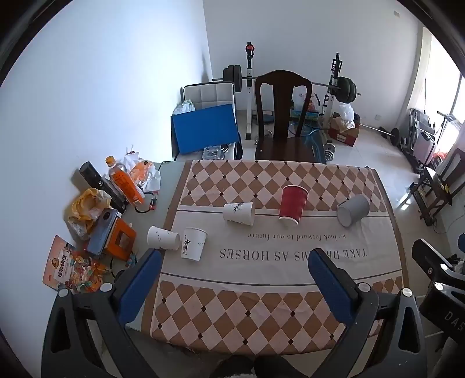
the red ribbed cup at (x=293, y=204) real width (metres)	0.08
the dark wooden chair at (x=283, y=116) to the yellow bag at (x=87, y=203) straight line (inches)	52
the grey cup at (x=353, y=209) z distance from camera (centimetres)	48
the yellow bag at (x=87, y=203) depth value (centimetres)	44
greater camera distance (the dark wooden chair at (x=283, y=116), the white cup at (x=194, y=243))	dark wooden chair
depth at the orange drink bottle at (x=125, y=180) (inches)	21
